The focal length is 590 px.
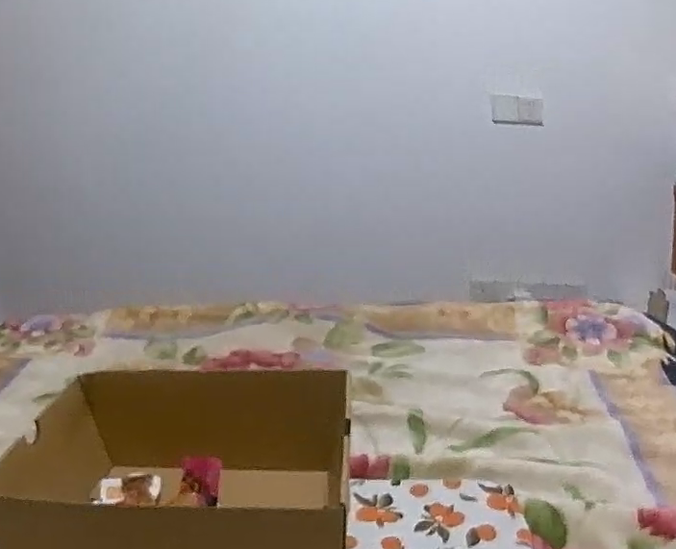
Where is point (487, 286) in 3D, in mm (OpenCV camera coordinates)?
(505, 21, 1974)

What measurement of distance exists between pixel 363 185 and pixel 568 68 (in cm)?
81.3

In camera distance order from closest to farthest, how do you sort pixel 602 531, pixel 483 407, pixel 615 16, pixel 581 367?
pixel 602 531 → pixel 483 407 → pixel 581 367 → pixel 615 16

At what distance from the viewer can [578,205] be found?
189.1 cm

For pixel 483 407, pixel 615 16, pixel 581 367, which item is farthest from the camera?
pixel 615 16

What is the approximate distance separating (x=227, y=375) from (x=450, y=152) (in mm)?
1447

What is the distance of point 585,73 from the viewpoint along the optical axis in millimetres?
1780

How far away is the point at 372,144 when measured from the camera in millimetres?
1874

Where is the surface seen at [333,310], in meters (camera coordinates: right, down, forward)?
(-0.010, 0.070, 1.177)

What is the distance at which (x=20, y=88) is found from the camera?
5.942 feet

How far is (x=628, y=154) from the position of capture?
1834 millimetres

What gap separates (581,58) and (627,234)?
1.972 feet

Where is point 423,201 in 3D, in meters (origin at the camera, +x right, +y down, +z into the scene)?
(0.281, -0.244, 1.917)

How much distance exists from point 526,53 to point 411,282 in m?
0.88

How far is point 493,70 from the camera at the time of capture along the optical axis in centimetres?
179.8

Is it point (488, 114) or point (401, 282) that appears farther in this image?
point (401, 282)

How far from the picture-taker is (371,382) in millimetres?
921

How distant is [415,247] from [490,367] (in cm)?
102.6

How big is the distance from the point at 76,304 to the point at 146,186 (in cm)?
52.8

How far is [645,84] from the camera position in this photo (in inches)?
69.60

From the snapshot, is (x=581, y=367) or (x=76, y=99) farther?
(x=76, y=99)

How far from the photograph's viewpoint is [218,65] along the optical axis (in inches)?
71.37

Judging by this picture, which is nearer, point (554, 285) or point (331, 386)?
point (331, 386)
